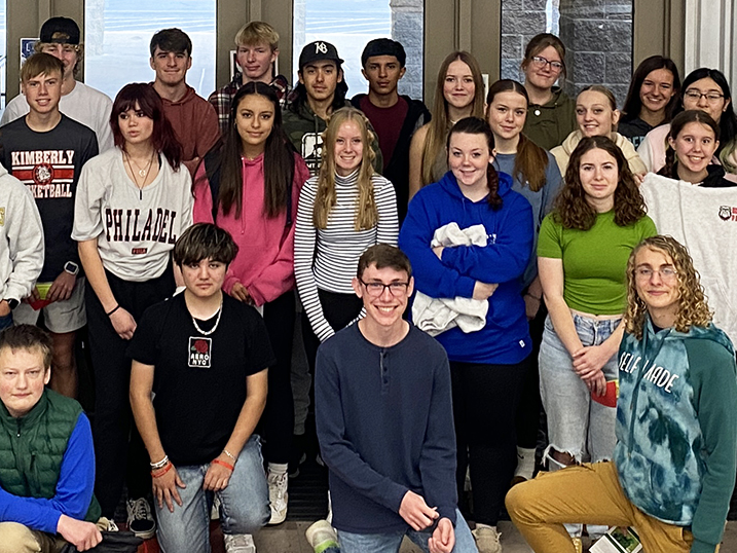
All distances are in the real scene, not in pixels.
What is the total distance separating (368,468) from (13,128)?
2.17m

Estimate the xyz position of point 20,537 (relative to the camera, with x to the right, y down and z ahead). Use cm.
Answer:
(-101, 76, 448)

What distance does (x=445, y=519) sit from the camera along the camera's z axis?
4.48m

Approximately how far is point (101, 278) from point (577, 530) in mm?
1981

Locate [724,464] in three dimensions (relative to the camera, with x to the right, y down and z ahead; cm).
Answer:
(98, 52, 445)

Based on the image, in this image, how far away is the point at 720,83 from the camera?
20.3ft

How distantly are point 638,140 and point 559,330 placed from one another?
1.29m

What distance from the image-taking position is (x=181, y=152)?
5805 mm

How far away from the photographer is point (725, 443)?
4449 mm

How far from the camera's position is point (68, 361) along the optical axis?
582cm

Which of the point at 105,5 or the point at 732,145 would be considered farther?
the point at 105,5

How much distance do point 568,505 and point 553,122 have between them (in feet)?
7.35

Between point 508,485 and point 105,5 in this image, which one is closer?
point 508,485

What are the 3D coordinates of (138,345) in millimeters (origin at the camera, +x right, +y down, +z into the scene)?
(-782, 236, 5264)

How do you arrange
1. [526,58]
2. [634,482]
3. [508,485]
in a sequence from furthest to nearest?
1. [526,58]
2. [508,485]
3. [634,482]

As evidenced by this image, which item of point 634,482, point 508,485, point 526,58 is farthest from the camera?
point 526,58

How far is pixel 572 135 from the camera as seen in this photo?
240 inches

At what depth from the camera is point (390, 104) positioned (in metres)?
6.54

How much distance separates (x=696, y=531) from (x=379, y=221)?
1.71 meters

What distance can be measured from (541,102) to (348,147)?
4.29 feet

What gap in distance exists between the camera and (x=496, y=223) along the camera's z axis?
17.8 feet

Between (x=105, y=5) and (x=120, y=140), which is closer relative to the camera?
(x=120, y=140)

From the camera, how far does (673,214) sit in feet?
18.4
